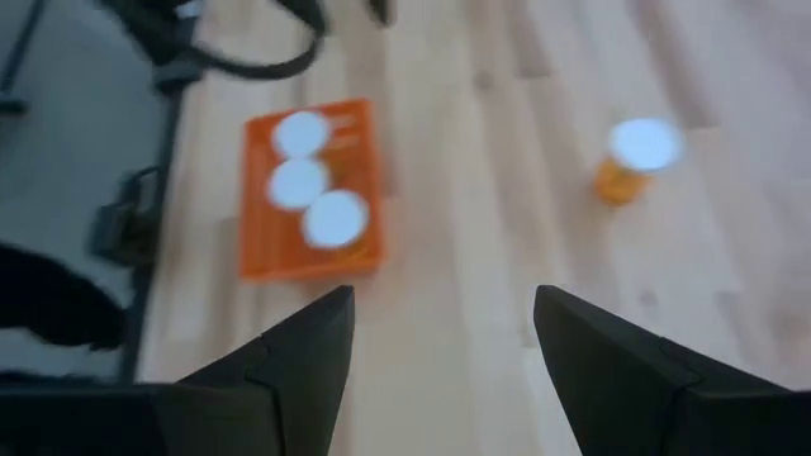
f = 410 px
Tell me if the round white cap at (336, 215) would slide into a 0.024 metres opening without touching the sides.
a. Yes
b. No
b. No
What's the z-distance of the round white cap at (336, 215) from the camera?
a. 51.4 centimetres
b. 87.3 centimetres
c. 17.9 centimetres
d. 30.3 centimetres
d. 30.3 centimetres
